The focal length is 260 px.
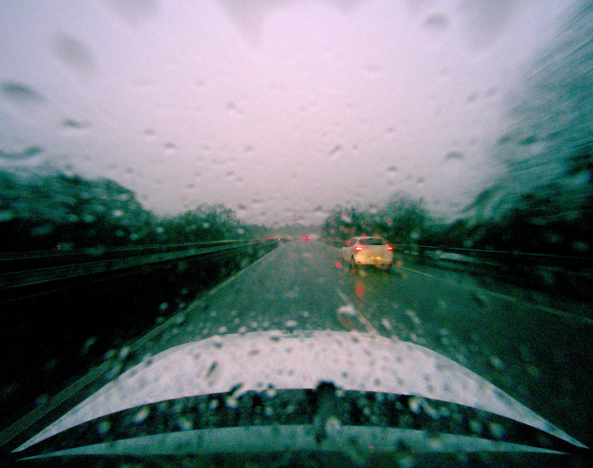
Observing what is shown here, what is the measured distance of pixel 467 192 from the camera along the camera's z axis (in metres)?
17.9

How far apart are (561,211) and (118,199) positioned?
129ft

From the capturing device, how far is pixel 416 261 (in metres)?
9.87

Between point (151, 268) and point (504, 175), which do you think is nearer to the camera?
point (151, 268)

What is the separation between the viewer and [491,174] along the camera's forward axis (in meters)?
16.3

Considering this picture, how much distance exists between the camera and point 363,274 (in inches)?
400

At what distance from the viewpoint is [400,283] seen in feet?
32.9

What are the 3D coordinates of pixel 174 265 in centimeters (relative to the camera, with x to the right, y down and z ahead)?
(-372, 95, 768)

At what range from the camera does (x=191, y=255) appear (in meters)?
10.1

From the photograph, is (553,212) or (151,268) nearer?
(151,268)

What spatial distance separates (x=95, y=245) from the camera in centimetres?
2541

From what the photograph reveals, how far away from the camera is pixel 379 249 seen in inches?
400

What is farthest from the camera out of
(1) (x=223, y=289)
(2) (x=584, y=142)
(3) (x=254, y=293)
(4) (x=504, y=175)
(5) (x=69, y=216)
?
(5) (x=69, y=216)

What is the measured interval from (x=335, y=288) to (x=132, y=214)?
32206 millimetres

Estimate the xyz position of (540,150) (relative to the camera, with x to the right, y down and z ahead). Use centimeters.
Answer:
(1203, -405, 1286)

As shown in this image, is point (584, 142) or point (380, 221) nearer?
point (380, 221)

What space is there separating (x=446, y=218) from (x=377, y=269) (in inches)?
984

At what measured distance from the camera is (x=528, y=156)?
564 inches

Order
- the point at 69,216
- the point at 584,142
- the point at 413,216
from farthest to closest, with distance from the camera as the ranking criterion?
the point at 413,216 → the point at 69,216 → the point at 584,142

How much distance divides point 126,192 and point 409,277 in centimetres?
3446

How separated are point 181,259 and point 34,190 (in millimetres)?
20488

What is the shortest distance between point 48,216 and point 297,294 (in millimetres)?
24786

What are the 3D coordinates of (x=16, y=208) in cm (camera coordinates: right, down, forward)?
(-2085, -183, 1855)
